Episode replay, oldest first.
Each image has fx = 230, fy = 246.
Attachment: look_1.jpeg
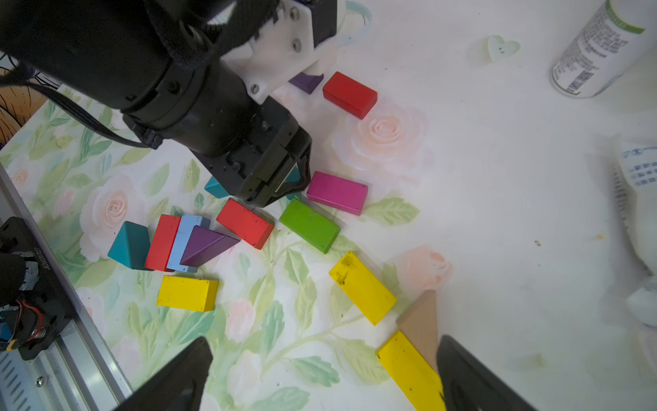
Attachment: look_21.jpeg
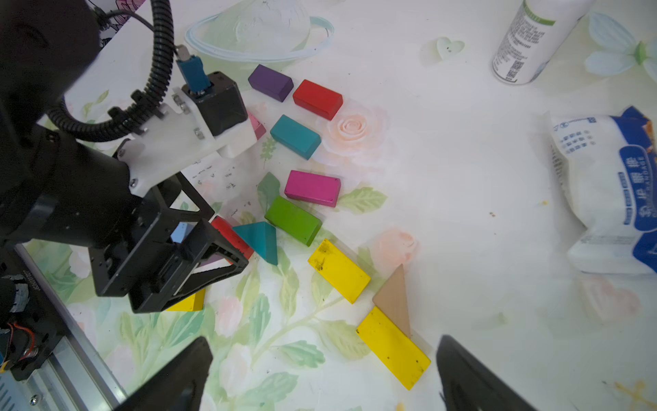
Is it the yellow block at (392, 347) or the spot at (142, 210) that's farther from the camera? The yellow block at (392, 347)
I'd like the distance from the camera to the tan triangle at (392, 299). 19.8 cm
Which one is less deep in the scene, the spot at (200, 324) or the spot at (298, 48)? The spot at (200, 324)
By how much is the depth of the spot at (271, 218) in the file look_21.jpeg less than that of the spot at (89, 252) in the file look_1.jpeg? 4.2 cm
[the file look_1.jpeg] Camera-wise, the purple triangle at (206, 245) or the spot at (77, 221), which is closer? The purple triangle at (206, 245)
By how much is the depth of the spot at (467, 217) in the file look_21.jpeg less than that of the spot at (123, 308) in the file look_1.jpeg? 3.8 cm
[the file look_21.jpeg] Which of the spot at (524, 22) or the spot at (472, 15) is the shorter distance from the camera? The spot at (524, 22)
